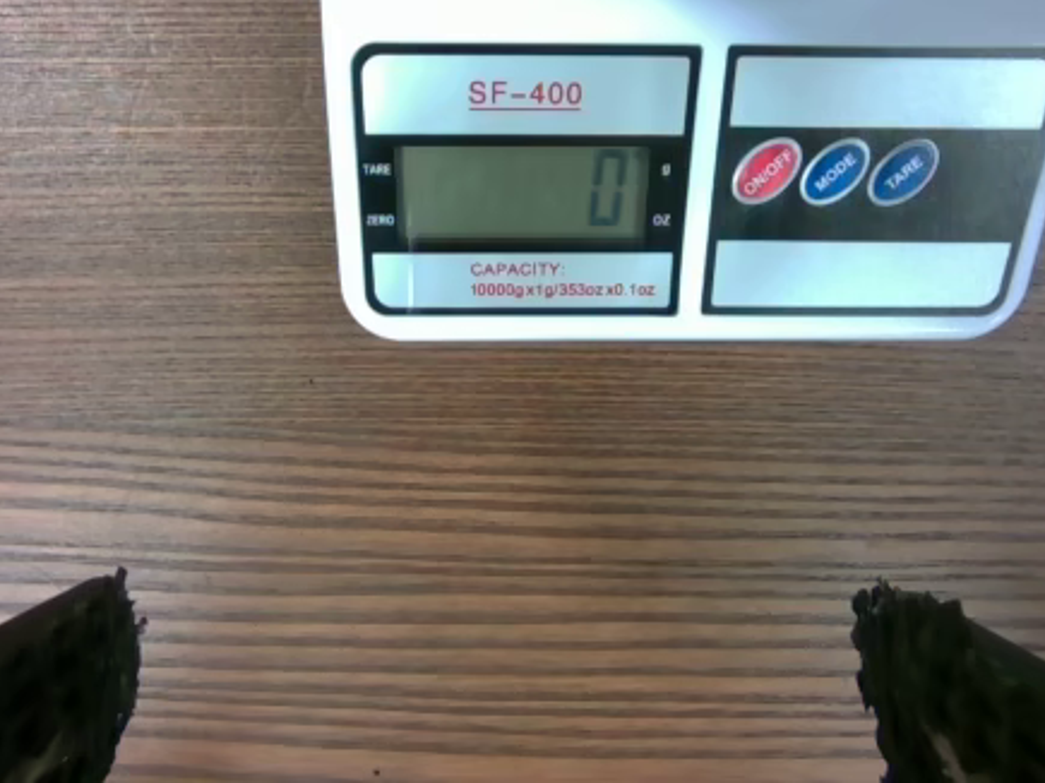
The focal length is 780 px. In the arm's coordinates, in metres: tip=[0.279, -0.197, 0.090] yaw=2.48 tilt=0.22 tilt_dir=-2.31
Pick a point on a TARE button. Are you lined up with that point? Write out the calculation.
TARE button: pixel (906, 171)
Where the gripper would land: (504, 392)
Offset right in the image: about 0.083 m
Offset up in the image: about 0.055 m
Image right, in the arm's axes = (cos(yaw), sin(yaw)) = (cos(2.48), sin(2.48)) = (-0.789, 0.614)
Image up, in the arm's axes = (-sin(yaw), cos(yaw)) = (-0.614, -0.789)
Move = offset right * image right + offset up * image up = 0.083 * (-0.789, 0.614) + 0.055 * (-0.614, -0.789) = (-0.099, 0.008) m
New position = tip + move = (0.279, -0.197) + (-0.099, 0.008) = (0.180, -0.189) m
Length of the move = sqrt((-0.099)^2 + 0.008^2) = 0.099 m
Lined up (within 0.02 m)? 0.099 >= 0.02, so no
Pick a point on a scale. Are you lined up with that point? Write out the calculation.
Scale: pixel (676, 147)
Where the gripper would land: (504, 392)
Offset right in the image: about 0.034 m
Offset up in the image: about 0.058 m
Image right, in the arm's axes = (cos(yaw), sin(yaw)) = (cos(2.48), sin(2.48)) = (-0.789, 0.614)
Image up, in the arm's axes = (-sin(yaw), cos(yaw)) = (-0.614, -0.789)
Move = offset right * image right + offset up * image up = 0.034 * (-0.789, 0.614) + 0.058 * (-0.614, -0.789) = (-0.062, -0.025) m
New position = tip + move = (0.279, -0.197) + (-0.062, -0.025) = (0.217, -0.222) m
Length of the move = sqrt((-0.062)^2 + (-0.025)^2) = 0.067 m
Lined up (within 0.02 m)? 0.067 >= 0.02, so no
